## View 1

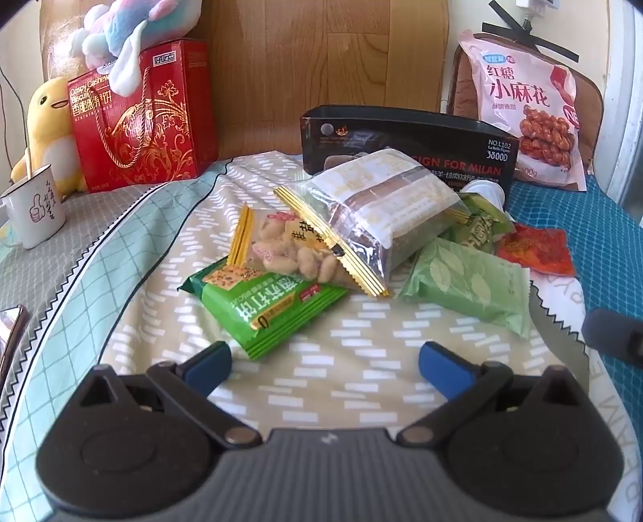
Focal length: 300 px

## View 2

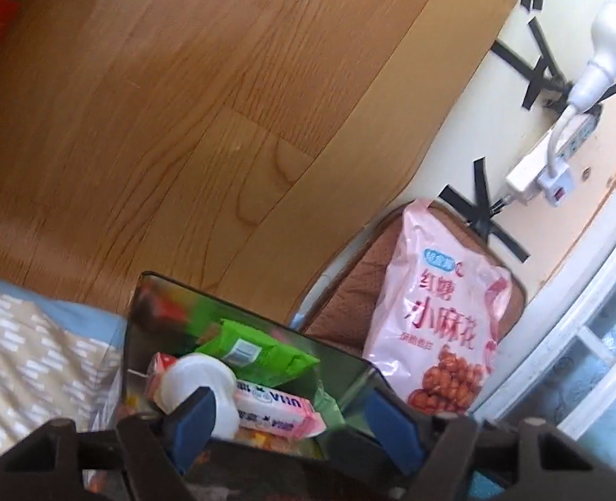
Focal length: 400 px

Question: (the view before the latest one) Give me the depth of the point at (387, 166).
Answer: 18.6 cm.

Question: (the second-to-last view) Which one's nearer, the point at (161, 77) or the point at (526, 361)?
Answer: The point at (526, 361), I think.

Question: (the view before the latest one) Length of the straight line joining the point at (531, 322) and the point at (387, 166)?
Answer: That's roughly 13.8 cm.

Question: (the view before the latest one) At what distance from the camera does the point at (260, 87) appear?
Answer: Close to 37.2 cm.

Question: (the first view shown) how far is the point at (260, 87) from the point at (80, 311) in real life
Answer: Just about 37.9 cm.

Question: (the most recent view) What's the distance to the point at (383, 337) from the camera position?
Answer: Roughly 36.0 cm.

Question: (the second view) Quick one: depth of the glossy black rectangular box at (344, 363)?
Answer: It's roughly 30.8 cm from the lens.

